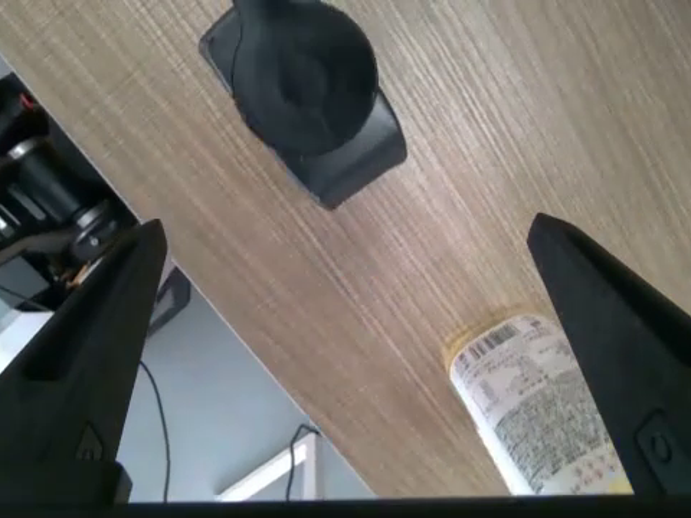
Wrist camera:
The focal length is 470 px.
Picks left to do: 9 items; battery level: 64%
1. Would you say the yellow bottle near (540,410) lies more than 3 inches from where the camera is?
Yes.
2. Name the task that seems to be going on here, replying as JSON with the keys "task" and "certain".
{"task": "moving a gripper over a tabletop, perhaps to pick up an item", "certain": false}
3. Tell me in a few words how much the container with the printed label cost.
Can't tell from the photo.
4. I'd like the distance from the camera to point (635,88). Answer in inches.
9.4 inches.
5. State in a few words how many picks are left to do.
9 items
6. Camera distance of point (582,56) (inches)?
9.2 inches.
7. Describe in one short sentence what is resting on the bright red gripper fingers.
The gripper fingers are black, not red, and nothing is seen resting on them.
